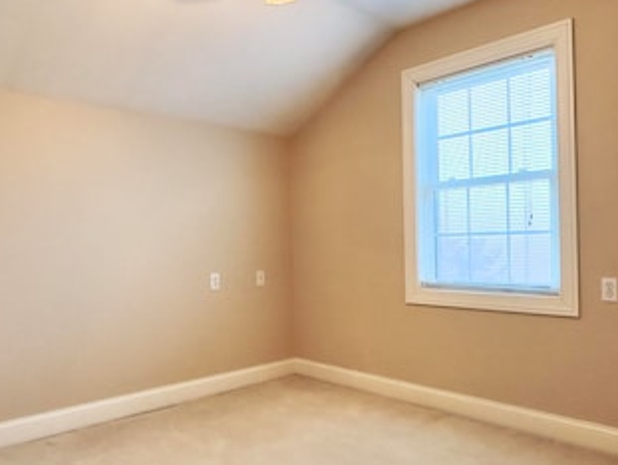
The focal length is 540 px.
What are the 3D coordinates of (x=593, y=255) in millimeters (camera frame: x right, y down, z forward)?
(1466, 119, 2762)

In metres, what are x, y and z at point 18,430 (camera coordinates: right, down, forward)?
(-1.62, 1.10, 2.98)

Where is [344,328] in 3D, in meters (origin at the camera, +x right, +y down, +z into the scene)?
(0.27, 0.73, 4.03)

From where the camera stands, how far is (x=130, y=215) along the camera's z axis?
351 centimetres

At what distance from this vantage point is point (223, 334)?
156 inches

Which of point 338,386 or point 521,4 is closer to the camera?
point 521,4

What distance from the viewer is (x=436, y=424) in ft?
10.3

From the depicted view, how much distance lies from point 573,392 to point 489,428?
1.68ft

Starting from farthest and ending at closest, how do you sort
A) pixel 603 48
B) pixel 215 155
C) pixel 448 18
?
pixel 215 155 > pixel 448 18 > pixel 603 48

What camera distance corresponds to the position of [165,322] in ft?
12.0

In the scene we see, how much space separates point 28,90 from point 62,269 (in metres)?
1.05

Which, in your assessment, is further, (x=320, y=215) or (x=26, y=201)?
(x=320, y=215)

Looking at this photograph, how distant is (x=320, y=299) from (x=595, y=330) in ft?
6.61

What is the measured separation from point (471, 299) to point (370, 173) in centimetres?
115

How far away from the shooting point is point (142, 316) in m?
3.53

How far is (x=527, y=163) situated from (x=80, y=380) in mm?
2939

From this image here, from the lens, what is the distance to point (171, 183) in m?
3.72

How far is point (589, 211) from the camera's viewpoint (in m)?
2.78

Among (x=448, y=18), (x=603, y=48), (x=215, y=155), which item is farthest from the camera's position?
(x=215, y=155)

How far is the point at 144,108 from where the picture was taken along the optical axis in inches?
139

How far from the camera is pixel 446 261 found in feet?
11.5

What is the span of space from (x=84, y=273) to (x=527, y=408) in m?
2.73

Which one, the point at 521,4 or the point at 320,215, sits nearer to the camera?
the point at 521,4
